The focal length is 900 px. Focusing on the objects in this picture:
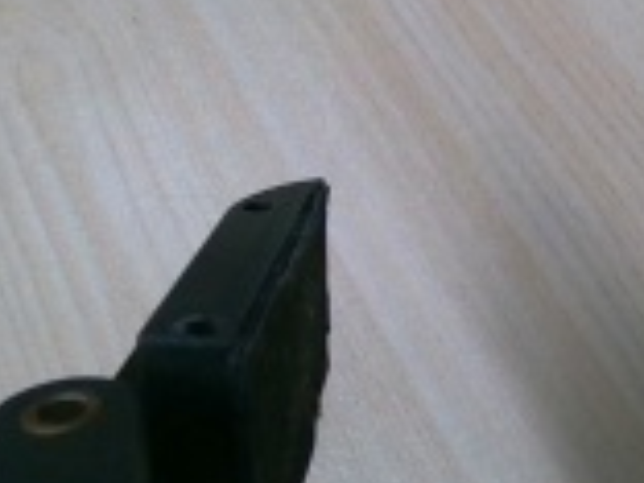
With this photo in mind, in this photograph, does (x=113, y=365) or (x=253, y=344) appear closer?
(x=253, y=344)

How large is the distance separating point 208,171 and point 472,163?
0.050m

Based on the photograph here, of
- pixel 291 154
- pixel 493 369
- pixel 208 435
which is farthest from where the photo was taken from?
pixel 291 154

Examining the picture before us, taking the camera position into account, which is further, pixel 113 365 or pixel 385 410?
pixel 113 365

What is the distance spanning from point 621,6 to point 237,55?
72 millimetres

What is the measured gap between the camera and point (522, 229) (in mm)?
146

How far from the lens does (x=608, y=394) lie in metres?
0.137

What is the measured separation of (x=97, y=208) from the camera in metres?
0.177

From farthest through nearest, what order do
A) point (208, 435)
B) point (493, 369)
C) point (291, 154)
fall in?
point (291, 154)
point (493, 369)
point (208, 435)

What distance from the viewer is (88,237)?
17.7 centimetres

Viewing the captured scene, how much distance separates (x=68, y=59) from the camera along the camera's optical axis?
0.610 ft

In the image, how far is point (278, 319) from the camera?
81 millimetres

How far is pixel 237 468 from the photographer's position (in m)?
0.073

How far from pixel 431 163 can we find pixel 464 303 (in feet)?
0.082

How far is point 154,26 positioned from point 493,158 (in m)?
0.074

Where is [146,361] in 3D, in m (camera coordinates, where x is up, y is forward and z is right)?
(-0.009, 0.072, -0.013)

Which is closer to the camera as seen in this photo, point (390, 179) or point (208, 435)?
point (208, 435)

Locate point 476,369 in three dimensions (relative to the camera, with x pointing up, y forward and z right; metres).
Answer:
(-0.021, 0.145, 0.025)

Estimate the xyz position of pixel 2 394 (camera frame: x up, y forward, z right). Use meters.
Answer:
(-0.028, 0.177, -0.058)

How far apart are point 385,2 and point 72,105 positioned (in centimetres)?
6.6

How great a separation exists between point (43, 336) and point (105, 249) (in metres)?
0.020

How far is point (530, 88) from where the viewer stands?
0.490 feet

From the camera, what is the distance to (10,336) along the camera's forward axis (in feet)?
0.588
